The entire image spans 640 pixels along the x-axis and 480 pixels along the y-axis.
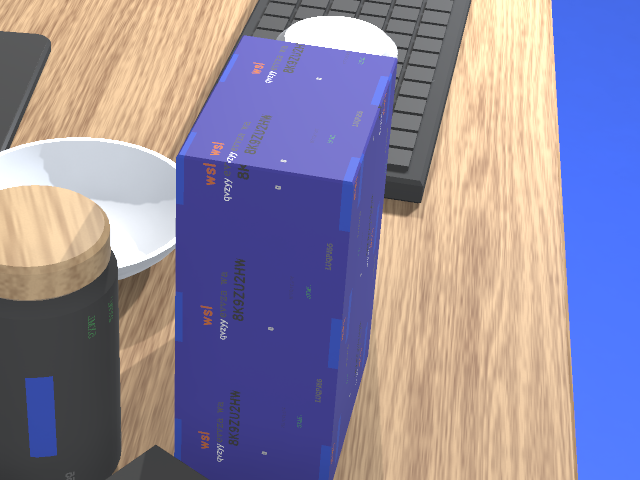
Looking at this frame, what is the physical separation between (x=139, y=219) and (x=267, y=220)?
232 mm

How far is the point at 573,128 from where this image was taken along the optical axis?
2441 mm

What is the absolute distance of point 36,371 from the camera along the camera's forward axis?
1.803ft

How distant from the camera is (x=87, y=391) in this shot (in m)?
0.57

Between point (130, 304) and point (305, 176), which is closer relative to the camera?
point (305, 176)

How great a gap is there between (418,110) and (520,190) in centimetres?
7.6

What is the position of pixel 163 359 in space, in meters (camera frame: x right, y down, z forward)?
(-0.070, 0.053, 0.675)

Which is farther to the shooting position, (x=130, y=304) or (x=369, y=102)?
(x=130, y=304)

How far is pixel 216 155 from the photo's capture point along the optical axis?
0.53 m

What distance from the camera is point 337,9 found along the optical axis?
0.94 m

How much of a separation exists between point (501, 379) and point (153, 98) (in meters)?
0.30

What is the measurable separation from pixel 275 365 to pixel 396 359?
0.12 m

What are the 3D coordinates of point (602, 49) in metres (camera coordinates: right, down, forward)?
(0.501, -0.338, 2.679)

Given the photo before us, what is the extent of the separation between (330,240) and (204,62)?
39.3 cm

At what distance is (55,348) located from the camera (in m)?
0.55

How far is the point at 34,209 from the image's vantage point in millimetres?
558

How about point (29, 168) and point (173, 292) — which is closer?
point (173, 292)

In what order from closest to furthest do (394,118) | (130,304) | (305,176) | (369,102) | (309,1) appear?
(305,176)
(369,102)
(130,304)
(394,118)
(309,1)

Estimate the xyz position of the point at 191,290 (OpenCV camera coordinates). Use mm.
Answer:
(-48, 19, 559)

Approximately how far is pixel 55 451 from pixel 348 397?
0.408 feet

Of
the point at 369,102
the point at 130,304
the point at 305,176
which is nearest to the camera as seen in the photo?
the point at 305,176

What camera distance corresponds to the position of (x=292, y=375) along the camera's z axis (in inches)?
22.53

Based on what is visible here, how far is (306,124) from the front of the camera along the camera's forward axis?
0.55m
